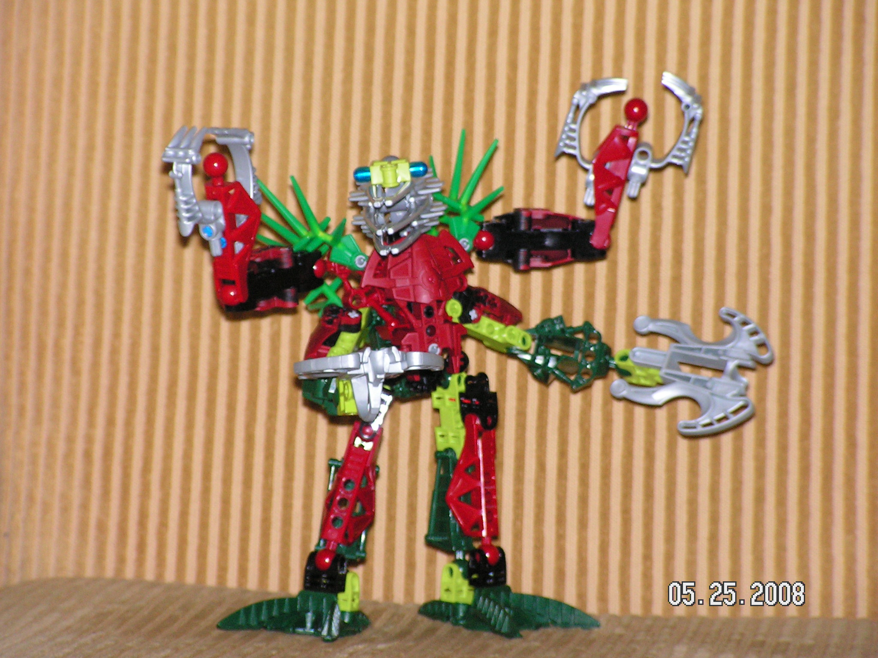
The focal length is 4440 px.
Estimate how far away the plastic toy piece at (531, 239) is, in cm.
190.0
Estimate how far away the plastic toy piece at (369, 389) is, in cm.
184.5
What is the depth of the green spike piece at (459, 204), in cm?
193.0
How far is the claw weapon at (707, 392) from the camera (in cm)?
189.2
